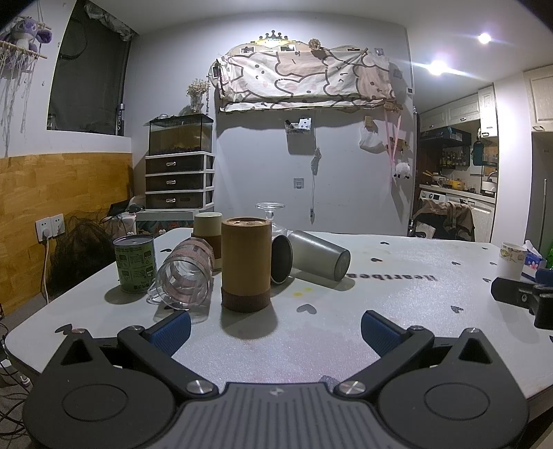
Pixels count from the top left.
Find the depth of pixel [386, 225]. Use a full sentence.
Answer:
Measured from the camera, pixel [386, 225] is 134.1 cm away.
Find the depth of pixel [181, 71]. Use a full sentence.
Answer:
Measured from the camera, pixel [181, 71] is 115.6 cm away.
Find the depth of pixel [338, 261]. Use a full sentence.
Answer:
Measured from the camera, pixel [338, 261] is 41.9 cm away.
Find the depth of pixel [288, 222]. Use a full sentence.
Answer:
Measured from the camera, pixel [288, 222] is 138.8 cm away.
